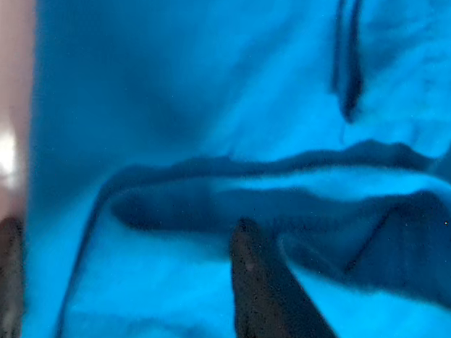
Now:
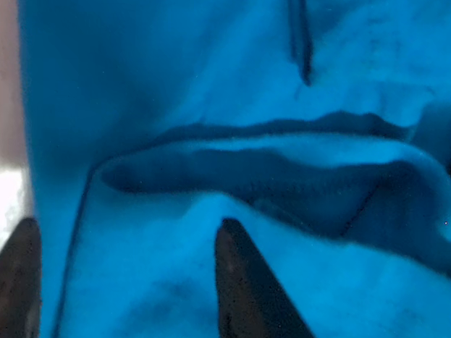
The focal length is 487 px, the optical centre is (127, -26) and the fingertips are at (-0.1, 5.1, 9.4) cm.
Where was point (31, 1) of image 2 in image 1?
[53, 33]
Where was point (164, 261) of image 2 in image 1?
[176, 300]
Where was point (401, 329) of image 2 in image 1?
out of view
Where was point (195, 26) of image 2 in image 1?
[231, 56]
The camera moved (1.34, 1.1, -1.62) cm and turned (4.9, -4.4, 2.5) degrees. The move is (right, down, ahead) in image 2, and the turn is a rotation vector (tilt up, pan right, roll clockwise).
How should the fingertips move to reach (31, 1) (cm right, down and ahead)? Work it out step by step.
In image 1: (53, 33)
Lens distortion: small
Without the rotation = (53, 33) rotated by (-4.9, 4.4, -2.5) degrees = (94, 78)
Disparity in y = 78 - 1 = 77 px
Pixels from centre = 78 - (-26) = 104 px
Depth = (focal length * move down - pixels from centre * move ahead) / disparity = (487 * 1.1 - 104 * (-1.62)) / 77 = (535.7 - (-168.48)) / 77 = 704.18 / 77 = 9.1 cm
Right of the camera = (x - centre x) * depth / focal length = (31 - 127) * 9.1 / 487 = -1.8 cm
Down from the camera = (y - centre y) * depth / focal length = (1 - (-26)) * 9.1 / 487 = 0.5 cm
Offset = (right, down, depth) - fingertips = (-1.8, 0.5, 9.1) - (-0.1, 5.1, 9.4) = (-1.7, -4.6, -0.3) cm
If I closed now, would that point be between the fingertips? no
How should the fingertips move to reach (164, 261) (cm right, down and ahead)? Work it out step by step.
In image 1: (176, 300)
Lens distortion: small
Without the rotation = (176, 300) rotated by (-4.9, 4.4, -2.5) degrees = (235, 365)
Disparity in y = 365 - 261 = 104 px
Pixels from centre = 365 - (-26) = 391 px
Depth = (focal length * move down - pixels from centre * move ahead) / disparity = (487 * 1.1 - 391 * (-1.62)) / 104 = (535.7 - (-633.42)) / 104 = 1169.12 / 104 = 11.2 cm
Right of the camera: about 0.8 cm
Down from the camera: about 6.2 cm
Offset = (right, down, depth) - fingertips = (0.8, 6.2, 11.2) - (-0.1, 5.1, 9.4) = (0.9, 1.1, 1.8) cm
If I closed now, would that point be between the fingertips? maybe
